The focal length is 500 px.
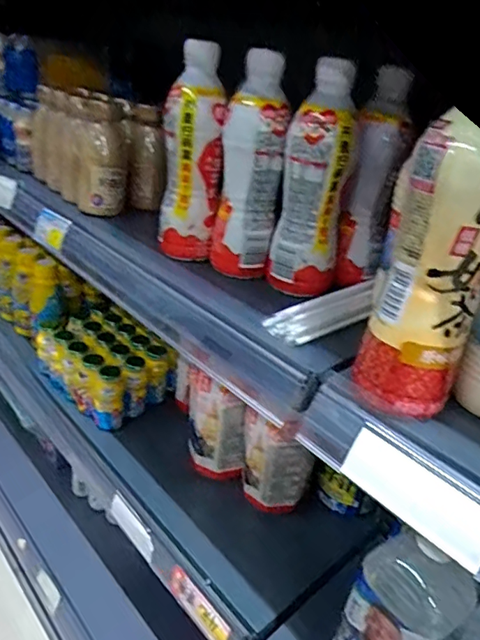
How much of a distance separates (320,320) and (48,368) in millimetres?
587

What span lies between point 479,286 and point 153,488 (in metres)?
0.639

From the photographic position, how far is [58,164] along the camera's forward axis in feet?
2.231

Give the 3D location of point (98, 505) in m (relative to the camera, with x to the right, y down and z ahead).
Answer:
(-0.281, 0.367, 0.994)

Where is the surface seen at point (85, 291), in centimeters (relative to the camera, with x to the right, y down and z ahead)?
(-29.4, -5.5, 95.9)

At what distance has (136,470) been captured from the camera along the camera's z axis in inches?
31.22

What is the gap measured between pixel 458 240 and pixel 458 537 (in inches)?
6.61

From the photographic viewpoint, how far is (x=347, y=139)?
16.56 inches

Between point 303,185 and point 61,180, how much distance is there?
1.337 feet

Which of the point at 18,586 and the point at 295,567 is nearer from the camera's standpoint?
the point at 295,567

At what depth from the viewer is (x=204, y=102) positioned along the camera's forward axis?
45.5 cm

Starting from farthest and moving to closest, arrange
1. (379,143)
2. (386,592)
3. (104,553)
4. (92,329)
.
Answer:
(104,553) → (92,329) → (379,143) → (386,592)

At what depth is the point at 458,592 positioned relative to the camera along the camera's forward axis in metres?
0.390

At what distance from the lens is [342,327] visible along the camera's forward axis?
41.4cm

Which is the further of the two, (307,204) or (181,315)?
(181,315)

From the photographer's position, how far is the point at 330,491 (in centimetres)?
66.6

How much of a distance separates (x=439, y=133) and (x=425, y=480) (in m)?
0.200

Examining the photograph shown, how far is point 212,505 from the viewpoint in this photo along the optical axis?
2.604 feet

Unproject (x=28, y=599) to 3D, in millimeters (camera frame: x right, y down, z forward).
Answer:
(-425, 562, 1012)

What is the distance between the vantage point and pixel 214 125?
47.2cm

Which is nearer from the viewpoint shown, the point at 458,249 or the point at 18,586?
the point at 458,249

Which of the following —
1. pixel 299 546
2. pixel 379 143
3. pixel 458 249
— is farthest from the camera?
pixel 299 546

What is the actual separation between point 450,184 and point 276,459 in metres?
0.416
